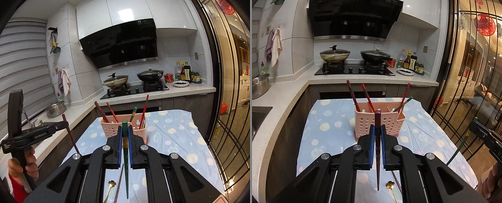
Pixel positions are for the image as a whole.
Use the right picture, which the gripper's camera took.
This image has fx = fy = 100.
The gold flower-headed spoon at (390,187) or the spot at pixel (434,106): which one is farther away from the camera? The spot at pixel (434,106).
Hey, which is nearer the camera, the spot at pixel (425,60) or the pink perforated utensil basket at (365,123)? The pink perforated utensil basket at (365,123).
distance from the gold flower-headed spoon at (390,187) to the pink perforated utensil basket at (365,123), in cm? 23.0 centimeters.
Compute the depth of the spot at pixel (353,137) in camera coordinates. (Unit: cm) 39.1 centimeters.
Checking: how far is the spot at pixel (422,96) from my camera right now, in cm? 110.7 centimeters.
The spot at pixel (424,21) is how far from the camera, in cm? 80.7 centimeters.
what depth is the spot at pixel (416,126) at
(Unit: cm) 49.4 centimeters.
